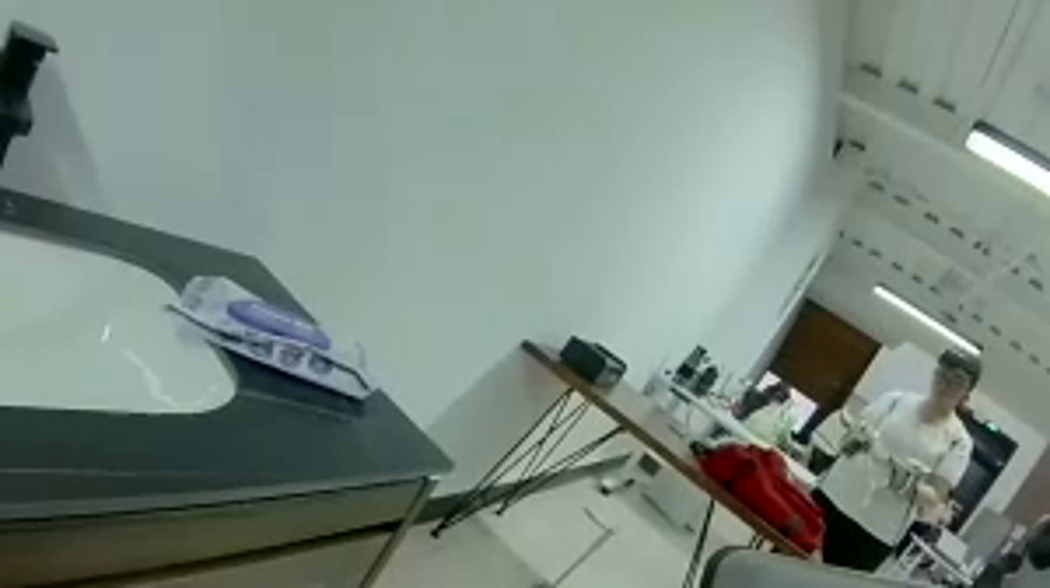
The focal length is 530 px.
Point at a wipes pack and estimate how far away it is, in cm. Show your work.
Pixel: (271, 337)
Edges: (180, 292), (371, 387)
Size in the image = √((371 - 180)² + (387 - 292)²) = 213 px
Actual size ≈ 21.7 cm
Depth = focal length · actual size / size in the image = 530 · 21.7 / 213 = 54.0 cm
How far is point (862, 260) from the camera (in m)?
4.532
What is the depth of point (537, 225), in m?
1.291
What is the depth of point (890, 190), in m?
4.057
